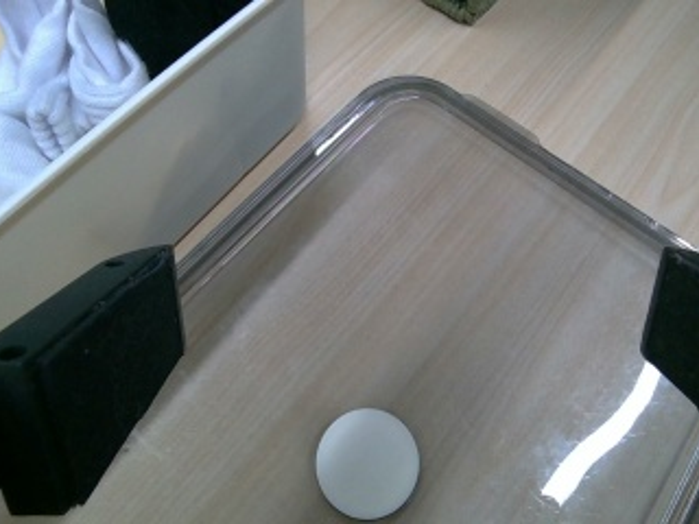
more distant of the surface at <632, 326> / the surface at <569, 49> = surface at <569, 49>
more distant of the surface at <180, 167> / the surface at <186, 228> = surface at <186, 228>
lens-to-surface at <217, 463> distance (meters) = 0.167
the surface at <614, 298> distance to camera (meters) = 0.186
camera-to-surface at <632, 280> distance (meters) = 0.189
3D distance between the surface at <632, 280> and the surface at <569, 49> (meters) = 0.127
the surface at <186, 228> distance from the surface at <614, 298> (meters) = 0.176
